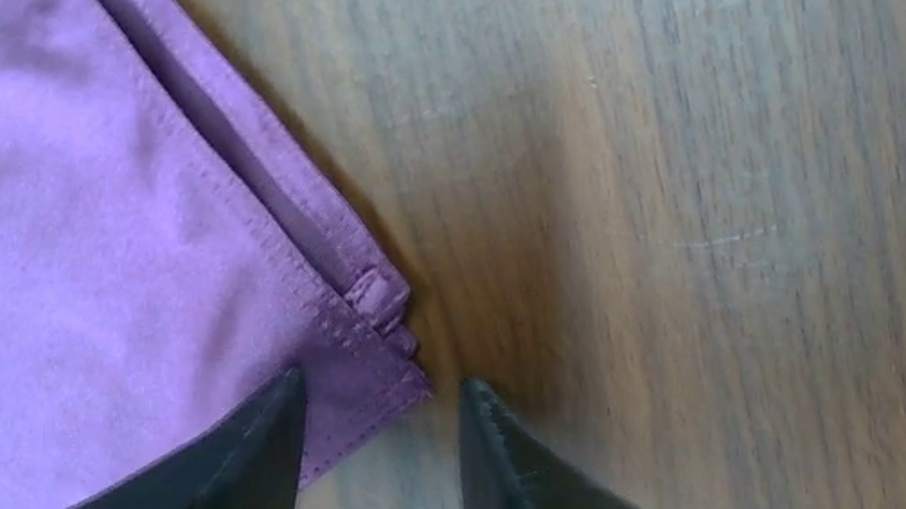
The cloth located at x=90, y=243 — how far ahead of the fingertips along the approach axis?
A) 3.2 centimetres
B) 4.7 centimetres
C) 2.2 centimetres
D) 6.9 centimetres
A
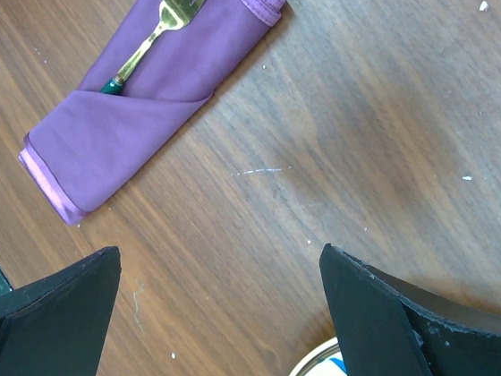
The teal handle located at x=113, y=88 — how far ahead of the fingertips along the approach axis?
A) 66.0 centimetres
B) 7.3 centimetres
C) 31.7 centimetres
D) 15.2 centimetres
D
